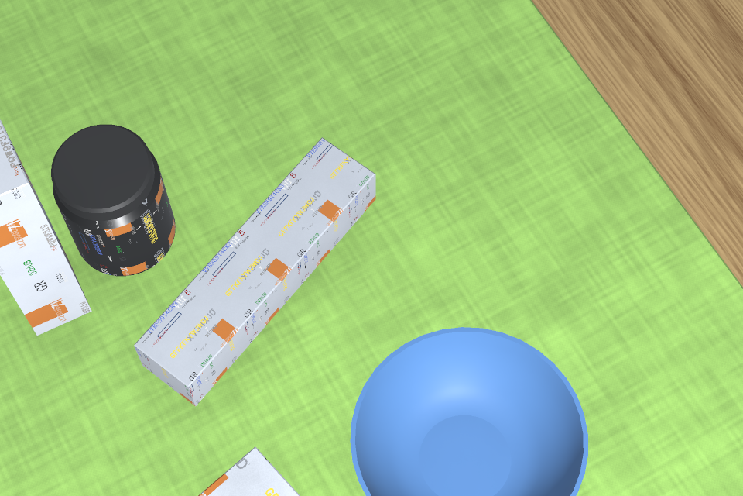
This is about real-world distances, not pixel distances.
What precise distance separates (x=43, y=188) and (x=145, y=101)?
0.327ft

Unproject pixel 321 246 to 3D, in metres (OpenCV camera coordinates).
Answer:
(-0.034, -0.001, 0.951)

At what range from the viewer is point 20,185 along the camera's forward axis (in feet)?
2.574

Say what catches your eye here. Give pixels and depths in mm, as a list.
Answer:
- box (257, 271): 925 mm

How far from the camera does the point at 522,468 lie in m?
0.903

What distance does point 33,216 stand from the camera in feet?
2.681

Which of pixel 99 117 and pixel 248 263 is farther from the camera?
pixel 99 117

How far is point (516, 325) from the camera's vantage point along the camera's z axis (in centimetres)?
95.1

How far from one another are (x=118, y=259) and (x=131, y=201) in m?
0.068

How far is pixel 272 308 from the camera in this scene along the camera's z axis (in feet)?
3.090

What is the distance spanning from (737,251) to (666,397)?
945mm

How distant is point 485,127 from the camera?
1017mm

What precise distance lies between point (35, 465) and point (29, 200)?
0.204 m

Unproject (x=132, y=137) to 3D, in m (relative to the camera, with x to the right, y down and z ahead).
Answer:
(-0.155, -0.072, 0.900)

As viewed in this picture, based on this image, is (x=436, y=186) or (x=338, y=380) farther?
(x=436, y=186)

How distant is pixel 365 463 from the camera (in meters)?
0.874

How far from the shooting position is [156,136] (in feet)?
3.332
